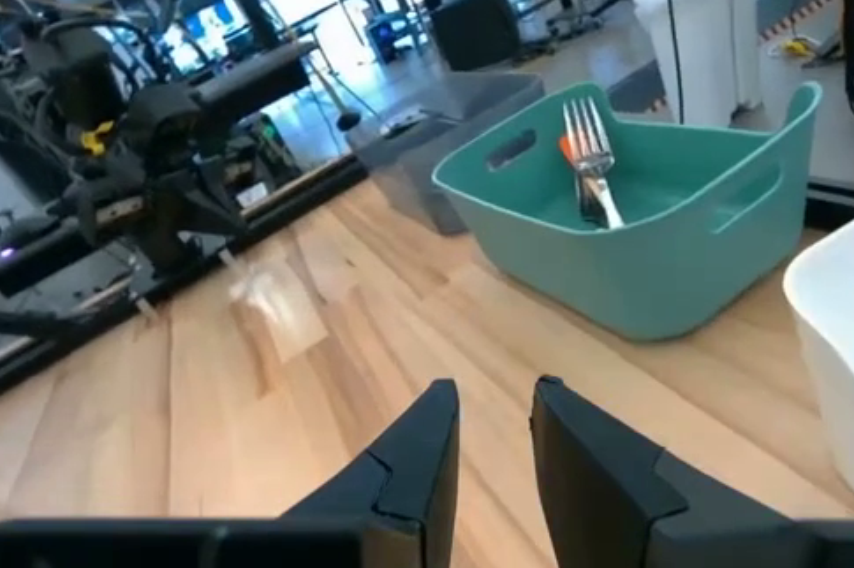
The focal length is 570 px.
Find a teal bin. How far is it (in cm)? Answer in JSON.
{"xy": [648, 275], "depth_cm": 25.6}
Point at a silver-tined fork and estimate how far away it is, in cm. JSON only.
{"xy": [594, 157], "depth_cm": 39.7}
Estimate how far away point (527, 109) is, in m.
0.416
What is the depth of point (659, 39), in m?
2.078
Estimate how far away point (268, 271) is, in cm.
60.2
